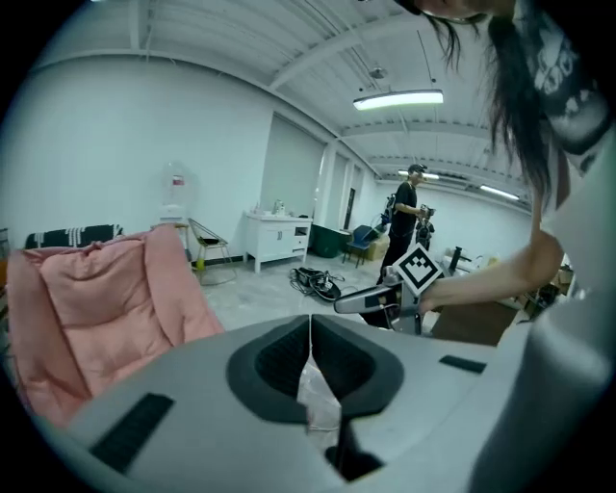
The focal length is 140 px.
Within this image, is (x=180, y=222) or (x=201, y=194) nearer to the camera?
(x=180, y=222)

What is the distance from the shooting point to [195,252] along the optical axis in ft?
5.197

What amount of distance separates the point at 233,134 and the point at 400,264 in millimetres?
2301

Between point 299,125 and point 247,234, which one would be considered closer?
point 247,234

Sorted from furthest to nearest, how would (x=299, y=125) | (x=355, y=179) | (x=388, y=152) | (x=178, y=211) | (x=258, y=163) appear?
(x=355, y=179), (x=388, y=152), (x=299, y=125), (x=258, y=163), (x=178, y=211)

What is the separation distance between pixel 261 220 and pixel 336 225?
268.9cm

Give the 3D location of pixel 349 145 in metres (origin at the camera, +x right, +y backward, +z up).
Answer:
(0.999, -3.035, 2.395)

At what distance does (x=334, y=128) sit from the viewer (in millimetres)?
2516

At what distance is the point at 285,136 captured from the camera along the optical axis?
85.29 inches

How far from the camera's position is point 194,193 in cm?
143.4

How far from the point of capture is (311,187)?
298.2 cm

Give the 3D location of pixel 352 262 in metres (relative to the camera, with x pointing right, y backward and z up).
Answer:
(0.925, -2.943, -0.367)

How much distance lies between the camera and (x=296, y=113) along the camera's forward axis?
2.065 meters

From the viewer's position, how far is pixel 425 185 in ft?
11.520

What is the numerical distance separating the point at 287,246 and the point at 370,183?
385.0 cm

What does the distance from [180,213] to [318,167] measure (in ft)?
8.928

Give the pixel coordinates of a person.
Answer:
(405, 226)

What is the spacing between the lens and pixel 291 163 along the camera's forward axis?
2.429 m
